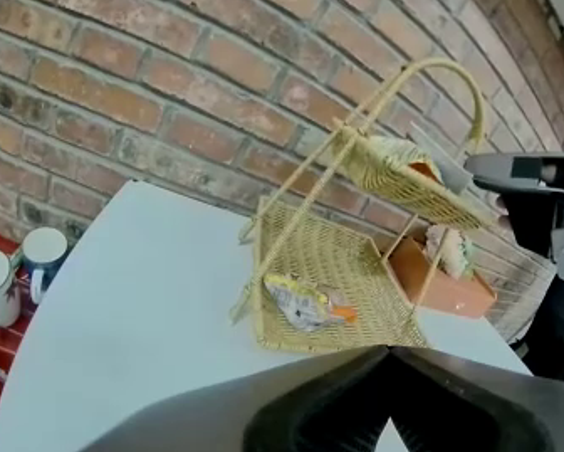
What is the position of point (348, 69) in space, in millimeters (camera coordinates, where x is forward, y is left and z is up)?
(343, -85, 239)

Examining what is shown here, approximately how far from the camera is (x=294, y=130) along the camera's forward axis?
392 mm

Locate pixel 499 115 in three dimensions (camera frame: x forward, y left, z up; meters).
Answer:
(0.377, -0.441, 0.251)

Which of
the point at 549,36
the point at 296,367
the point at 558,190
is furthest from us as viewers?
the point at 549,36

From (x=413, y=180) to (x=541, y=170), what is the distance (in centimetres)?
12.0

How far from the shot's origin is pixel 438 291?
16.39 inches

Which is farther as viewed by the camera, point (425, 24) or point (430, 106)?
point (430, 106)

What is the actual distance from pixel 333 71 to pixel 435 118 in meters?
0.21

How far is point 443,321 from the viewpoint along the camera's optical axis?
0.42 m

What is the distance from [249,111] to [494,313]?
127.1 cm

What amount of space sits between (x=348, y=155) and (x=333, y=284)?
20.3 centimetres

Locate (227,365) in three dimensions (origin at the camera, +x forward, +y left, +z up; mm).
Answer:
(230, 57, -126)

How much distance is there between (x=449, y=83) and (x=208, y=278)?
19.34 inches

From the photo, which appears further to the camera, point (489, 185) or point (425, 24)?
point (425, 24)

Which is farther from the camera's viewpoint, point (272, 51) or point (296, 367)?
point (272, 51)

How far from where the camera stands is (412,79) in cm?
34.8

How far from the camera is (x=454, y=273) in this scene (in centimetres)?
43.6

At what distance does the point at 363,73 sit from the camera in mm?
346

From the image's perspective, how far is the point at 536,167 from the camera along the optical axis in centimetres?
13.6

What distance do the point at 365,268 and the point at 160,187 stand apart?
14.28 inches

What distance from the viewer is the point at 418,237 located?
528 millimetres

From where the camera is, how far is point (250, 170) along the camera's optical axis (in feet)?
1.38

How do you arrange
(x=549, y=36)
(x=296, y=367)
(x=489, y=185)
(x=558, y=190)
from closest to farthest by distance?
(x=296, y=367), (x=558, y=190), (x=489, y=185), (x=549, y=36)
